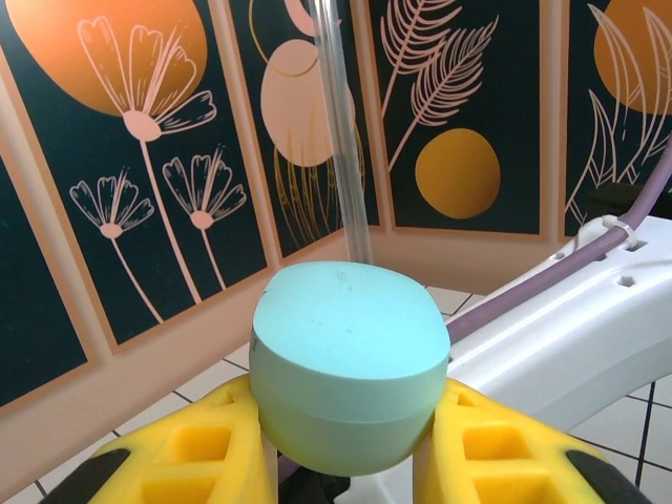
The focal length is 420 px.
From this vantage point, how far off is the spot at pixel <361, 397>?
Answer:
The camera is 6.6 cm from the spot at pixel <361, 397>.
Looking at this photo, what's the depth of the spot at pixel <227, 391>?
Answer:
8.1 cm from the camera.
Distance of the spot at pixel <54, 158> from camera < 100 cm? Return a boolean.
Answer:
True
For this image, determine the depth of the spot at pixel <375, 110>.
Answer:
About 88.2 cm.
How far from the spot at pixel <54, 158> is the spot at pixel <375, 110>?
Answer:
Best guess: 59.9 cm.
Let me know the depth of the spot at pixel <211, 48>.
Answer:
The depth is 68.6 cm.
